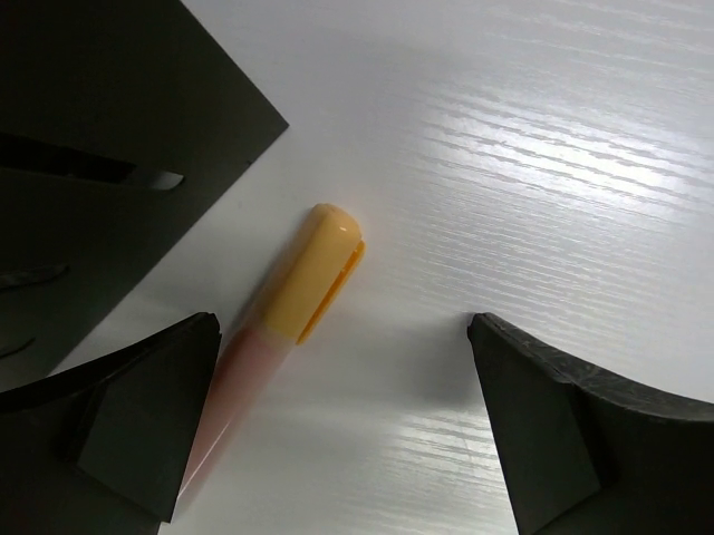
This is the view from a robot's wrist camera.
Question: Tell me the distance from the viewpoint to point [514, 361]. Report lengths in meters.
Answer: 0.106 m

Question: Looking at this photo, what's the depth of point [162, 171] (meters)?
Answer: 0.099 m

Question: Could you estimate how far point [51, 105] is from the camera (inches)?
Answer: 2.4 in

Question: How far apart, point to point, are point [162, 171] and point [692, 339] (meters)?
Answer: 0.171 m

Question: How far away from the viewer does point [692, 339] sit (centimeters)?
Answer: 14.7 cm

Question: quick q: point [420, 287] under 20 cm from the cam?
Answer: yes

